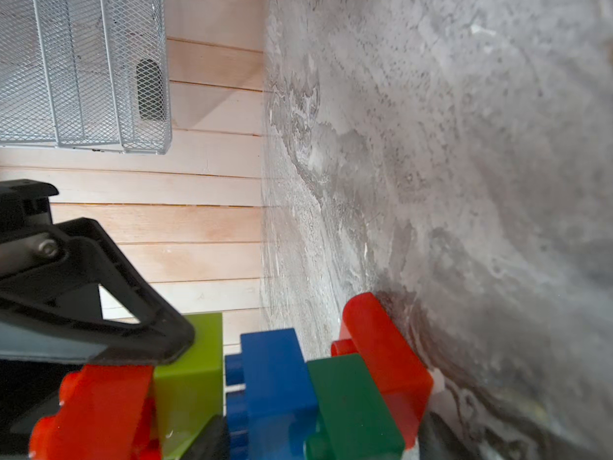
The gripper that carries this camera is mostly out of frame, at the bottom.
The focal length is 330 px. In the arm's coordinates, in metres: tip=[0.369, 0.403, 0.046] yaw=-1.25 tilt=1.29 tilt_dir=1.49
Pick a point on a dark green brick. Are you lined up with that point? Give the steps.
Dark green brick: pixel (354, 447)
Where the gripper would land if lowered straight down: (330, 434)
Error right in the picture ≈ 0.016 m
Error up in the picture ≈ 0.007 m, after correcting for the viewing angle (in raw pixels, the point is below the landing spot)
Picture right, in the arm's axes = (cos(yaw), sin(yaw)) = (cos(-1.25), sin(-1.25)) = (0.315, -0.949)
Picture up, in the arm's axes = (-sin(yaw), cos(yaw)) = (0.949, 0.315)
Move = error right × picture right + error up × picture up = 0.016 × (0.315, -0.949) + 0.007 × (0.949, 0.315) = (0.012, -0.013) m
Goal = tip + move = (0.369, 0.403) + (0.012, -0.013) = (0.381, 0.390) m
Length of the move = √(0.012² + (-0.013)²) = 0.018 m
Lined up (within 0.02 m)? 0.018 < 0.02, so yes
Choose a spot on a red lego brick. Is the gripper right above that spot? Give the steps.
Red lego brick: pixel (96, 447)
Where the gripper would land if lowered straight down: (330, 434)
Error right in the picture ≈ 0.006 m, after correcting for the viewing angle (in raw pixels, the point is left of the landing spot)
Error up in the picture ≈ 0.011 m, after correcting for the viewing angle (in raw pixels, the point is below the landing spot)
Picture right, in the arm's axes = (cos(yaw), sin(yaw)) = (cos(-1.25), sin(-1.25)) = (0.315, -0.949)
Picture up, in the arm's axes = (-sin(yaw), cos(yaw)) = (0.949, 0.315)
Move = error right × picture right + error up × picture up = 0.006 × (0.315, -0.949) + 0.011 × (0.949, 0.315) = (0.012, -0.002) m
Goal = tip + move = (0.369, 0.403) + (0.012, -0.002) = (0.381, 0.401) m
Length of the move = √(0.012² + (-0.002)²) = 0.012 m
Lined up (within 0.02 m)? 0.012 < 0.02, so yes
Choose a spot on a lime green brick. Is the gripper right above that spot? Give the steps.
Lime green brick: pixel (187, 382)
Where the gripper would land if lowered straight down: (330, 434)
Error right in the picture ≈ -0.010 m
Error up in the picture ≈ 0.016 m
Picture right, in the arm's axes = (cos(yaw), sin(yaw)) = (cos(-1.25), sin(-1.25)) = (0.315, -0.949)
Picture up, in the arm's axes = (-sin(yaw), cos(yaw)) = (0.949, 0.315)
Move = error right × picture right + error up × picture up = -0.010 × (0.315, -0.949) + 0.016 × (0.949, 0.315) = (0.012, 0.015) m
Goal = tip + move = (0.369, 0.403) + (0.012, 0.015) = (0.381, 0.418) m
Length of the move = √(0.012² + 0.015²) = 0.019 m
Lined up (within 0.02 m)? 0.019 < 0.02, so yes
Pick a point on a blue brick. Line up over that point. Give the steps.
Blue brick: pixel (279, 398)
Where the gripper would land if lowered straight down: (330, 434)
Error right in the picture ≈ 0.001 m
Error up in the picture ≈ 0.013 m
Picture right, in the arm's axes = (cos(yaw), sin(yaw)) = (cos(-1.25), sin(-1.25)) = (0.315, -0.949)
Picture up, in the arm's axes = (-sin(yaw), cos(yaw)) = (0.949, 0.315)
Move = error right × picture right + error up × picture up = 0.001 × (0.315, -0.949) + 0.013 × (0.949, 0.315) = (0.013, 0.003) m
Goal = tip + move = (0.369, 0.403) + (0.013, 0.003) = (0.382, 0.406) m
Length of the move = √(0.013² + 0.003²) = 0.013 m
Lined up to begin with (within 0.02 m)? 0.013 < 0.02, so yes
